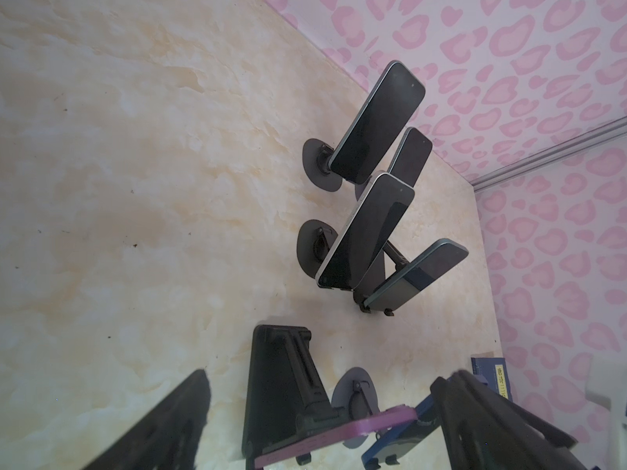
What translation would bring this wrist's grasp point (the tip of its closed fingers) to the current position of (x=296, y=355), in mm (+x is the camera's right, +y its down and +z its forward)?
(-21, 62, 171)

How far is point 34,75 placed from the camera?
0.772 feet

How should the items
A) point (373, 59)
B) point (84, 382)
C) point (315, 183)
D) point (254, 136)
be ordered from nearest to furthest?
point (84, 382)
point (254, 136)
point (315, 183)
point (373, 59)

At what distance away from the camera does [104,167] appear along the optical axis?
0.25m

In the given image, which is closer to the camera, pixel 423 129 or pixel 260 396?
pixel 260 396

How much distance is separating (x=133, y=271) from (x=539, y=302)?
908mm

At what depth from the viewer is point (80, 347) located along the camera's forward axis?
210mm

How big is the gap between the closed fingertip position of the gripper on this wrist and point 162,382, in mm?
205

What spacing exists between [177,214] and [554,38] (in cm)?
71.6

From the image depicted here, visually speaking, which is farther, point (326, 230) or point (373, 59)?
point (373, 59)

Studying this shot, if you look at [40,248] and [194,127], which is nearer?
[40,248]

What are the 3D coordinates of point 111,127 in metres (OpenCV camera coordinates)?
(-0.190, -0.096, 0.260)

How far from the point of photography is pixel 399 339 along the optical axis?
0.43m

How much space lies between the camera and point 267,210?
1.117ft

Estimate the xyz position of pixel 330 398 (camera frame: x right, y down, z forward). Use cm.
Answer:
(2.2, 19.2, 32.8)

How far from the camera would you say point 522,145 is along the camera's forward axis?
0.72 meters

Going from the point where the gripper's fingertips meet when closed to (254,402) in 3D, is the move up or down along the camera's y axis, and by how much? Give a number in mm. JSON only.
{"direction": "down", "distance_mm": 105}

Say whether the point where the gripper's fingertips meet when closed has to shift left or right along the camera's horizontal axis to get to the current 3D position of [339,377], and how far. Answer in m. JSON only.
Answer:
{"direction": "right", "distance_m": 0.030}

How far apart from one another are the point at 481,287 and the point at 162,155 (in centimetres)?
76.4

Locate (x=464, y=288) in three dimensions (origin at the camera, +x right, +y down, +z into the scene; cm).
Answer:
(37.6, 12.3, 63.0)

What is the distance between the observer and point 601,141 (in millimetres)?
642

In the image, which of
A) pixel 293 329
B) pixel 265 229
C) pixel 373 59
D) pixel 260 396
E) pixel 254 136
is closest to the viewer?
pixel 260 396

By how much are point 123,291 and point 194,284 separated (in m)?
0.06

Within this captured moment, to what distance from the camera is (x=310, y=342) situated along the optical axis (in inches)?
13.02

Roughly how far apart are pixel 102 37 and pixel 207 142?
128 mm

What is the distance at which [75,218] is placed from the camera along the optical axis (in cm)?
22.8

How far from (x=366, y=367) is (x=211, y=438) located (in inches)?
8.43
